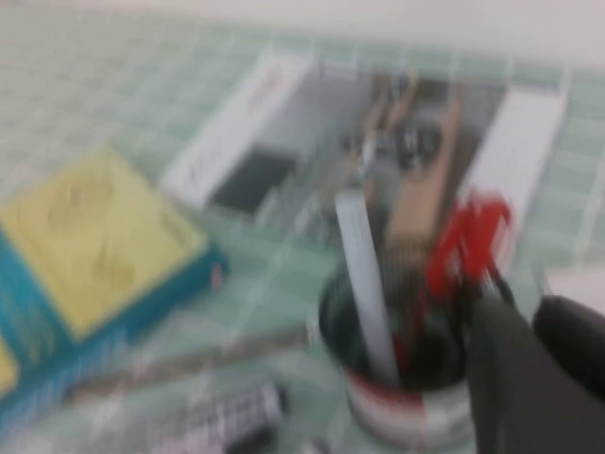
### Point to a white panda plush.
can't see any white panda plush

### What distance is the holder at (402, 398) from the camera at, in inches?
10.7

